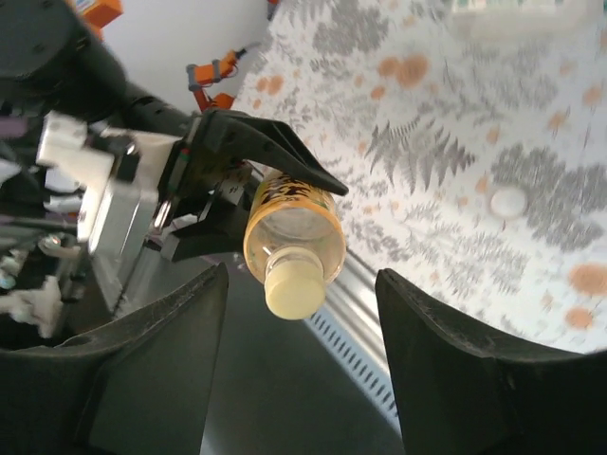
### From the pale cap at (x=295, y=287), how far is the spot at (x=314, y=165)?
5.3 in.

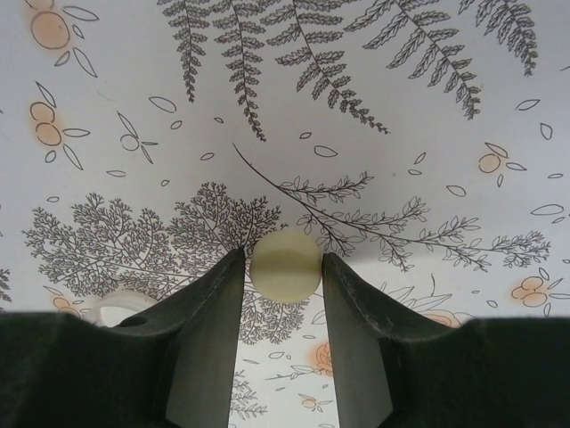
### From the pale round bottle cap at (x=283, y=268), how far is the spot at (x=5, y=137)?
4.7 in.

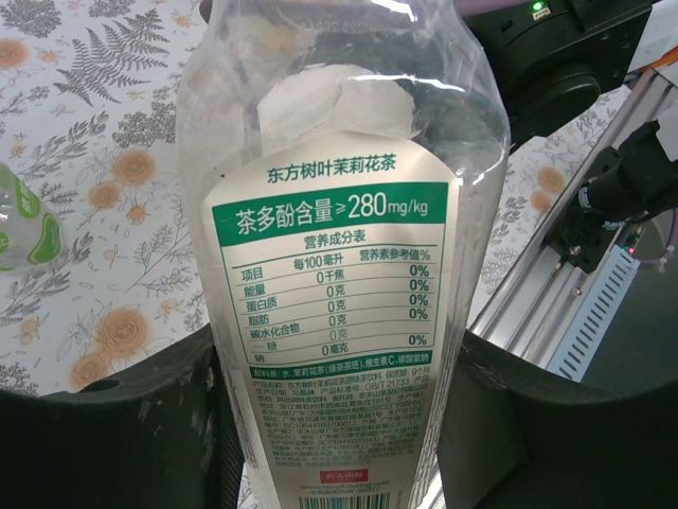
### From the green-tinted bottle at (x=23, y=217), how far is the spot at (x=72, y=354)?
5.0 in.

